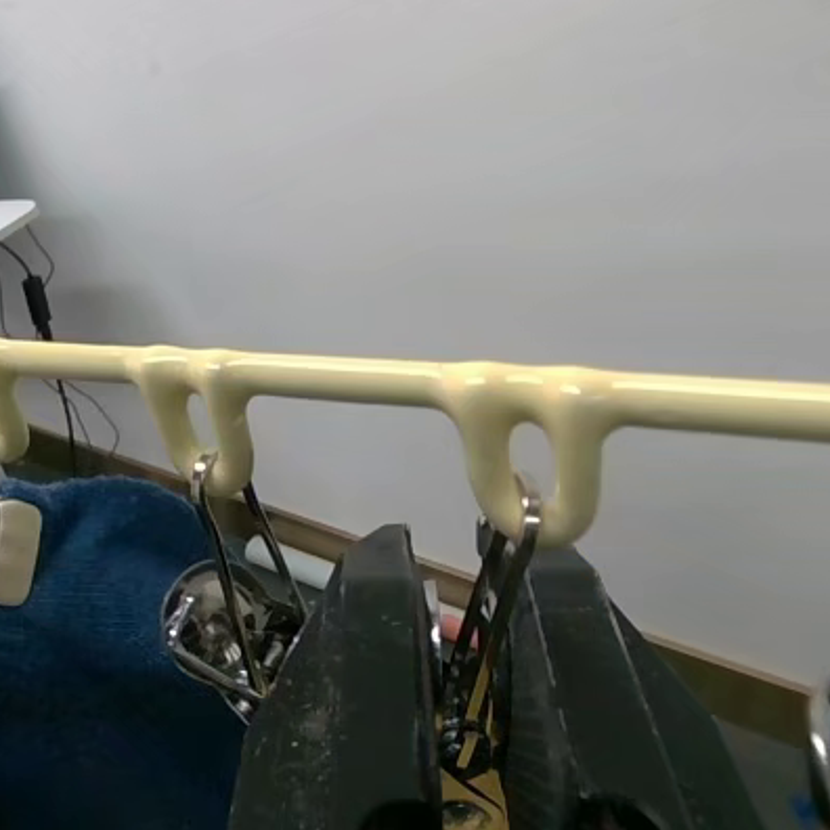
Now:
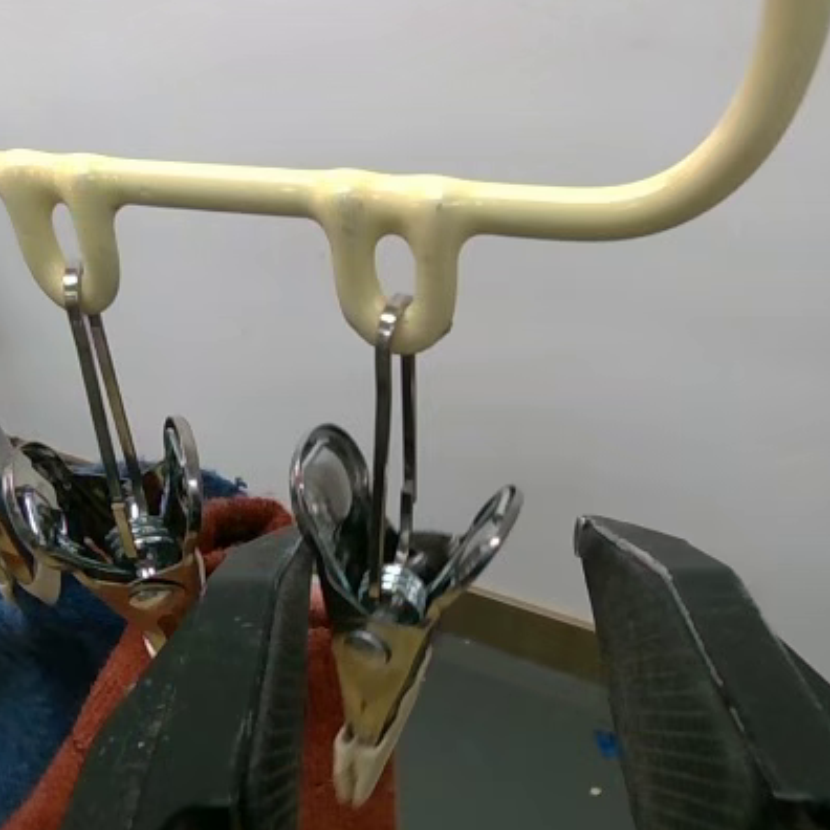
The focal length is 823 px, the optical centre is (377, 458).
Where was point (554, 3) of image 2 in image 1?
[741, 30]
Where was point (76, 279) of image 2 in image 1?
moved
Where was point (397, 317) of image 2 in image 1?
moved
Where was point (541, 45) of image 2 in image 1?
[727, 74]
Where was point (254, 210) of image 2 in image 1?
moved
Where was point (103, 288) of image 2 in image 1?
moved
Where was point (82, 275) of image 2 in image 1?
moved
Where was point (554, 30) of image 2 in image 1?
[741, 58]
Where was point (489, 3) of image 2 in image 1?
[670, 36]
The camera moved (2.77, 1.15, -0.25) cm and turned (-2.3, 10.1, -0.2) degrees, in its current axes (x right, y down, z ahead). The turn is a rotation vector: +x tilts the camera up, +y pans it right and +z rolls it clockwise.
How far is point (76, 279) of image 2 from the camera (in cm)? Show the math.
Match in image 1: it moved, so can't triangulate
Estimated depth ~ 15.9 cm
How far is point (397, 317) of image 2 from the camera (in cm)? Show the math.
Match in image 1: it moved, so can't triangulate
Estimated depth ~ 13.7 cm
